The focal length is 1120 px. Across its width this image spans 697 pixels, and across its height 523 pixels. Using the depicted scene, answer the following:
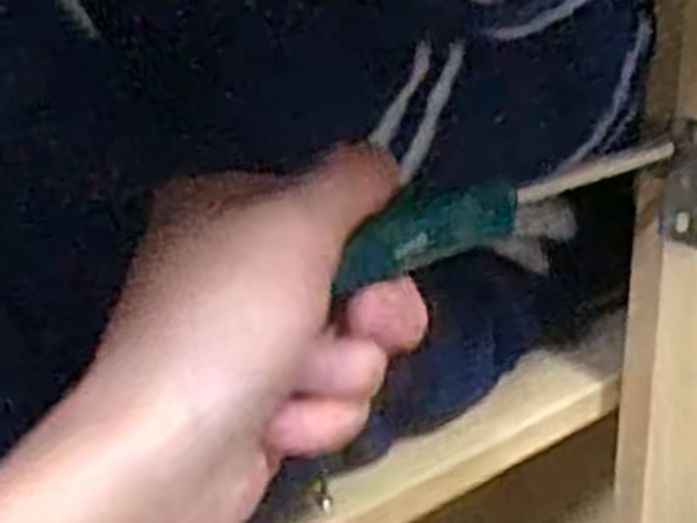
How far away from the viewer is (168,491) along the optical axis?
25.5cm

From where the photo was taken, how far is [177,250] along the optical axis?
28.6 centimetres

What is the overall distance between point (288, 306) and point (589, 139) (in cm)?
20.6

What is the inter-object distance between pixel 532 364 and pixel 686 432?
8.0cm

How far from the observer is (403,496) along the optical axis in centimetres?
43.1

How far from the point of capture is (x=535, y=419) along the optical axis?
47.5cm

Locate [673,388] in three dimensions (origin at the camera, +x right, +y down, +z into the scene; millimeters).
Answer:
(132, 52, 445)

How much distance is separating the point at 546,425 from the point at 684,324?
3.11 inches

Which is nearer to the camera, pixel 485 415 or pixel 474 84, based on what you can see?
pixel 474 84

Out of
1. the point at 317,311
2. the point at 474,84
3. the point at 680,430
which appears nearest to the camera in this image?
the point at 317,311

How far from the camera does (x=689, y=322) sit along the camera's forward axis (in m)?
0.432

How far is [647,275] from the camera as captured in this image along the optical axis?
458 mm

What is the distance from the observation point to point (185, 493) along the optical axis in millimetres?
259

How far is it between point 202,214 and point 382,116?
9.8 centimetres

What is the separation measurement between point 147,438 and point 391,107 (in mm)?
159

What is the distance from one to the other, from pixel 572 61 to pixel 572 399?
152mm

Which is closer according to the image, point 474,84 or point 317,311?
point 317,311

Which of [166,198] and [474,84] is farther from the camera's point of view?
[474,84]

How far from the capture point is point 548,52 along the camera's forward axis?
0.406 meters

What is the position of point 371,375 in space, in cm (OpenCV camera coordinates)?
(0.6, 3.1, 30.4)

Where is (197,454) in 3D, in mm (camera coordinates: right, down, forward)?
(-35, 45, 259)

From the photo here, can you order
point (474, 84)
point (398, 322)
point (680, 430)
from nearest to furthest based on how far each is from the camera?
point (398, 322) < point (474, 84) < point (680, 430)

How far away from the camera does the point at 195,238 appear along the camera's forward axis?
286mm
